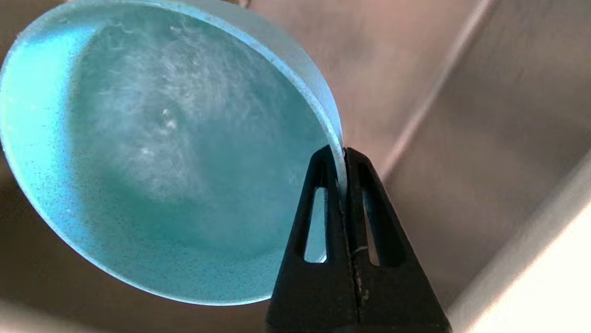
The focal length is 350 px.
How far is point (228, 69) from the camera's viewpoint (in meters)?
0.14

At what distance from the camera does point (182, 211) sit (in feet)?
0.56

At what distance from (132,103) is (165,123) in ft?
0.05

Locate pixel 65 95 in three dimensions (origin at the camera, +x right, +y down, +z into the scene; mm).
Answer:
(-90, -28, 138)

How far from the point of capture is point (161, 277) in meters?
0.15

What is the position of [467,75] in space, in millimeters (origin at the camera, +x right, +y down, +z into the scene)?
(165, -87, 328)

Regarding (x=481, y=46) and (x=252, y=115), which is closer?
(x=252, y=115)

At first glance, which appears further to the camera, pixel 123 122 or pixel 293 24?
pixel 293 24

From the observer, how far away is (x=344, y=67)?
38.1 centimetres

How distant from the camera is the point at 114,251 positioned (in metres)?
0.15

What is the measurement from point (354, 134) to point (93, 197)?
303 mm

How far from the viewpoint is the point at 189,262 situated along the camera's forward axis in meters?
0.16

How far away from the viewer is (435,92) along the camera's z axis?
1.204 ft

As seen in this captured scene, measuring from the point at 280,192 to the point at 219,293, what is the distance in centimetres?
5.3

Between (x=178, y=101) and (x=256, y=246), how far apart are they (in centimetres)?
7.6

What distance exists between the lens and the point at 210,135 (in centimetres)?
16.5

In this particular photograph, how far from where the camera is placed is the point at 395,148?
1.317ft

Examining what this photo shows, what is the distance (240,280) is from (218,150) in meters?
0.06

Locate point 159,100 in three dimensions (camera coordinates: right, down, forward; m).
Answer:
(-0.060, -0.029, 0.155)

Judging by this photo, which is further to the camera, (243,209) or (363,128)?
(363,128)

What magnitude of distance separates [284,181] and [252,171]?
1.6 centimetres
